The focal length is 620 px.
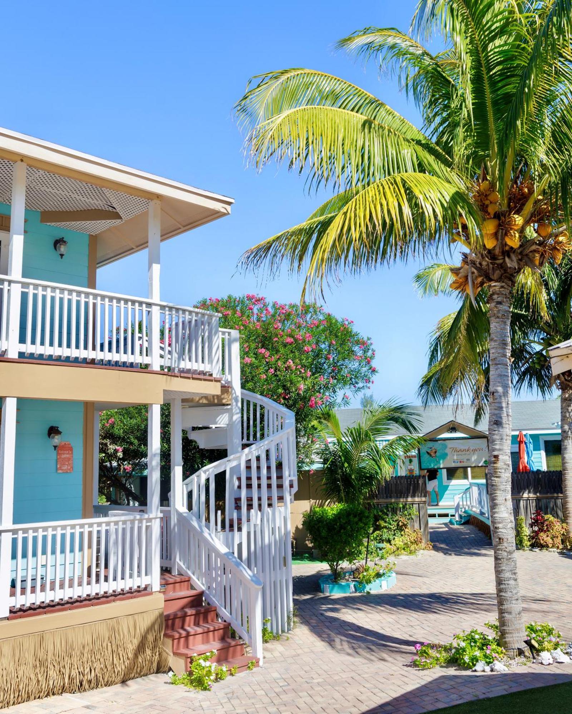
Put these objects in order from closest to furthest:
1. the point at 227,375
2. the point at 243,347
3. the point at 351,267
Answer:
the point at 351,267
the point at 227,375
the point at 243,347

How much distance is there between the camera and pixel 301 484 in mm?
16438

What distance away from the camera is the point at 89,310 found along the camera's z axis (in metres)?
8.38

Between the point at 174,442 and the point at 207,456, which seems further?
the point at 207,456

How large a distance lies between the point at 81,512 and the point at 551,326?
39.8ft

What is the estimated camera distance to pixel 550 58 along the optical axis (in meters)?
6.80

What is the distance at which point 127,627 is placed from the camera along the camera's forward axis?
7727mm

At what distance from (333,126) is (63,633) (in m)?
6.80

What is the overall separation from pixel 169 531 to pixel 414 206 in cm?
632

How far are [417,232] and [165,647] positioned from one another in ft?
21.1

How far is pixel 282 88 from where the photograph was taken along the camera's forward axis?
7926mm

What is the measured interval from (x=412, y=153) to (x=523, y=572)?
30.0 ft

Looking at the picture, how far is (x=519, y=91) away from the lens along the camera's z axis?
689 centimetres

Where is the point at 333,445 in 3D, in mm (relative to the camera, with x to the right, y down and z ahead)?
(1133, 2109, 14820)

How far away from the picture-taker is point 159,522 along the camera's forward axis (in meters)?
8.35

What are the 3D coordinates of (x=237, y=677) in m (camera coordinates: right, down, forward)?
(-0.58, 3.86, 7.50)

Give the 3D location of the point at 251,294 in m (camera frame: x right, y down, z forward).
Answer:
(-1.03, -1.89, 18.81)

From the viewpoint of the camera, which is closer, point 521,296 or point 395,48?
point 395,48

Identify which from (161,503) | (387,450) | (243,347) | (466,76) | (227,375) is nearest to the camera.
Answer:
(466,76)

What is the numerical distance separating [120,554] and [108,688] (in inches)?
60.0

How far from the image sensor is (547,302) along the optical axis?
51.6 feet

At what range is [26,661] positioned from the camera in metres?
6.88

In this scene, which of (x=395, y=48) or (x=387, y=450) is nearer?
(x=395, y=48)
